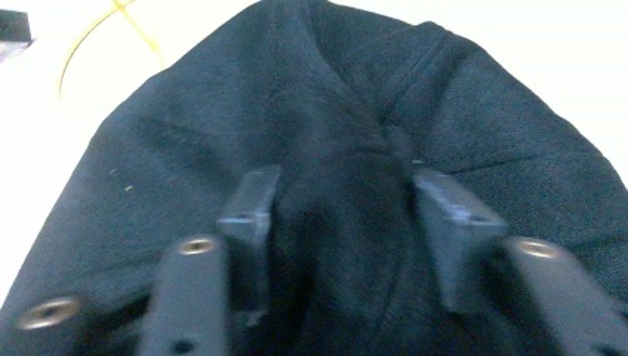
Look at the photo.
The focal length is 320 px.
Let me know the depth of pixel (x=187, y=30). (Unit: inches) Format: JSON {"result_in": 9.8}
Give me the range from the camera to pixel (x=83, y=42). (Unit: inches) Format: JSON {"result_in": 10.2}
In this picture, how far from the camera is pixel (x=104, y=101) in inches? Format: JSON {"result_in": 9.0}
